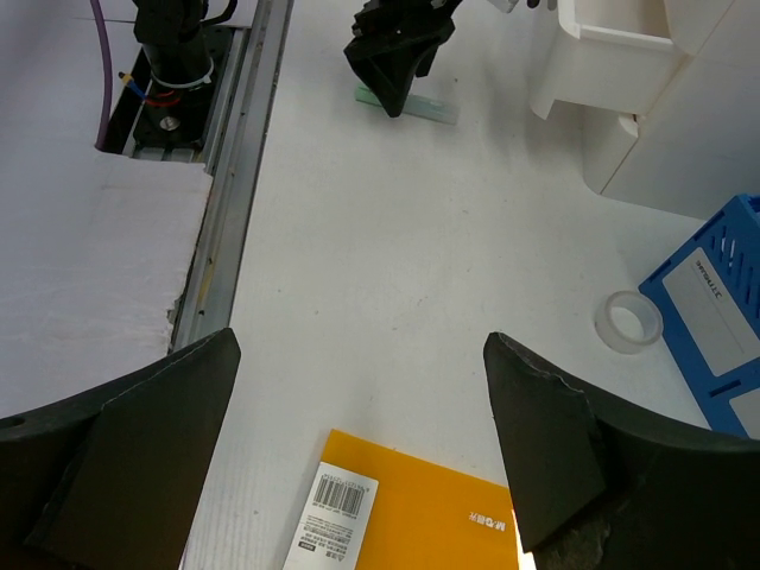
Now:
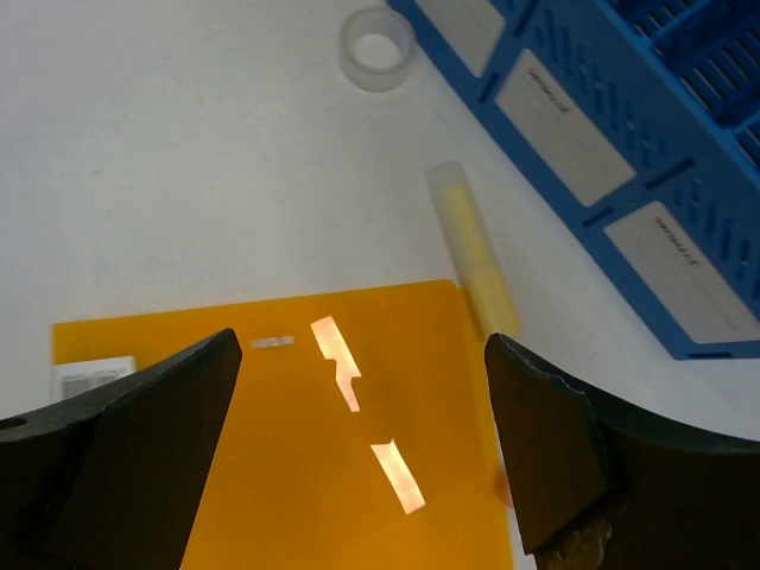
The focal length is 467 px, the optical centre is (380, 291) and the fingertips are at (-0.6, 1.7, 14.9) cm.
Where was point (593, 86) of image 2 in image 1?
out of view
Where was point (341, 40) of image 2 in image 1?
[605, 305]
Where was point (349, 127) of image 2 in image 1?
[589, 369]
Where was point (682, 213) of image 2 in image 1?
out of view
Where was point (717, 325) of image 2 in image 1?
out of view
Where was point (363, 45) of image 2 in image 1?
[616, 313]
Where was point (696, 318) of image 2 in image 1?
out of view
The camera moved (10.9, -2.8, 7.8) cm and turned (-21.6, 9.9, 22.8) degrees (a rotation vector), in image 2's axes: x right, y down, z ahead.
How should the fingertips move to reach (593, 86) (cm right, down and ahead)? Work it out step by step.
Match in image 1: out of view, so can't triangulate
Depth ≈ 22.0 cm
Right of the camera ≈ 10.2 cm
Down from the camera ≈ -9.8 cm
From the fingertips = (right, down, depth) - fingertips = (10.2, -9.8, 22.0) - (-0.6, 1.7, 14.9) = (10.8, -11.5, 7.1) cm
Between the fingers? no
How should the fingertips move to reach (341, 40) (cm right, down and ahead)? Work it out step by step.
Match in image 1: (605, 305)
Lens distortion: small
With the camera's turn undone = (605, 305) rotated by (21.6, -9.9, -22.8) degrees = (482, 53)
Disparity in x = 482 - 341 = 141 px
Pixels from centre = 482 - 380 = 102 px
Depth = (focal length * move right - pixels from centre * move ahead) / disparity = (467 * 10.9 - 102 * 7.8) / 141 = (5090.3 - 795.6) / 141 = 4294.7 / 141 = 30.5 cm
Right of the camera ≈ -2.6 cm
Down from the camera ≈ -16.6 cm
From the fingertips = (right, down, depth) - fingertips = (-2.6, -16.6, 30.5) - (-0.6, 1.7, 14.9) = (-2.0, -18.3, 15.6) cm
Between the fingers? no
